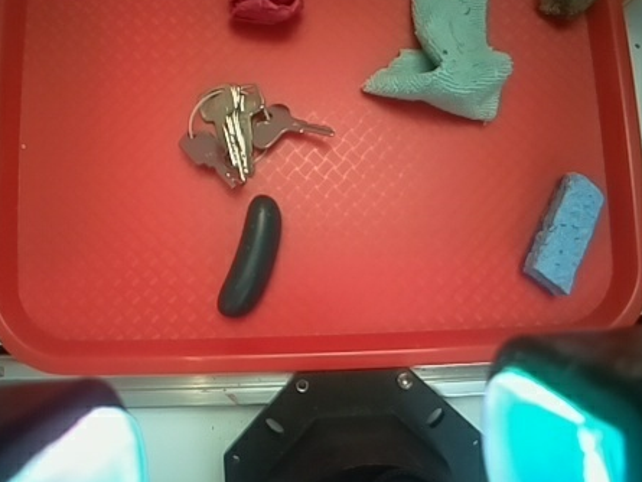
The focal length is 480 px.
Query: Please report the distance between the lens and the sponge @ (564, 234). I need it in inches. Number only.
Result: 10.9
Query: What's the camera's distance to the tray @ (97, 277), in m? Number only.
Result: 0.280
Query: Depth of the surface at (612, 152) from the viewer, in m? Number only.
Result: 0.297
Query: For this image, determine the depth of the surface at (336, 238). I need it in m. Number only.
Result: 0.291
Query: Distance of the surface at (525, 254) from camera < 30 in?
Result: Yes
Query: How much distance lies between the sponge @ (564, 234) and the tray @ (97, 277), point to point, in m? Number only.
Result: 0.278
